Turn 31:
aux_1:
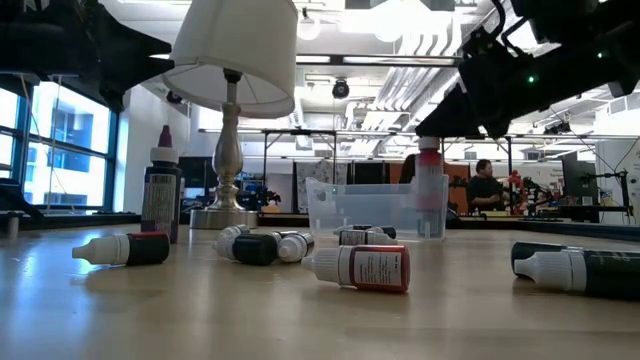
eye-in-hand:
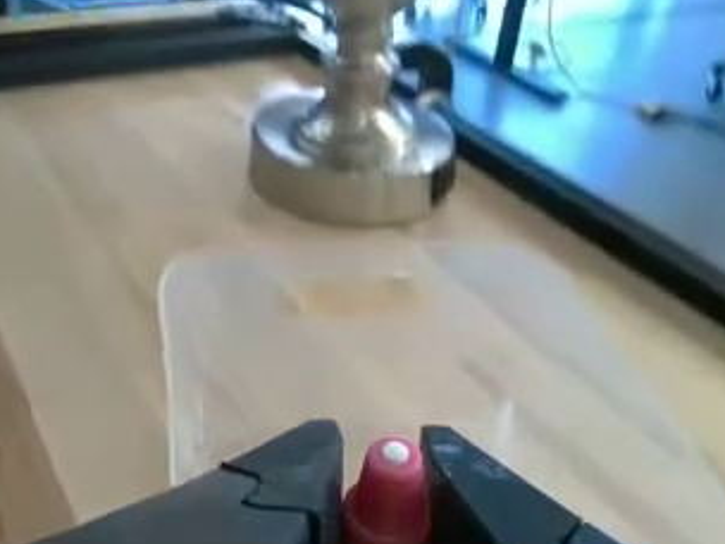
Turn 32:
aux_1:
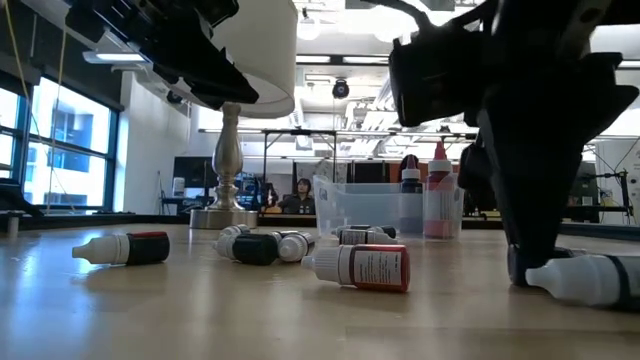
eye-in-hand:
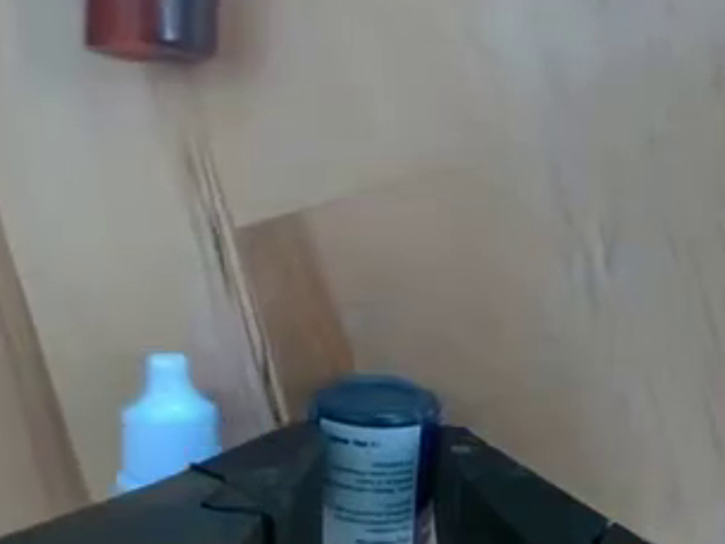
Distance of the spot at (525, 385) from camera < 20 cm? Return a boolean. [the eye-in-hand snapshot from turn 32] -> true
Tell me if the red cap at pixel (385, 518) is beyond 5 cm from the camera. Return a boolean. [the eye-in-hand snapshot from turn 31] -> true
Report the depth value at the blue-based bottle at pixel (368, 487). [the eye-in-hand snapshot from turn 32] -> Close to 9.2 cm.
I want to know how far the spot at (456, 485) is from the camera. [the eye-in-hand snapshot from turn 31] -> Close to 8.4 cm.
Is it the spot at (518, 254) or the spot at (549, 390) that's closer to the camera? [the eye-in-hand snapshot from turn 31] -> I'd say the spot at (549, 390).
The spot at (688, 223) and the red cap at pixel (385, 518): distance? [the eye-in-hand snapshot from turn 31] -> roughly 255.8 cm
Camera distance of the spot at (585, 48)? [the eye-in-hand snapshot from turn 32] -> That's 8.9 cm.
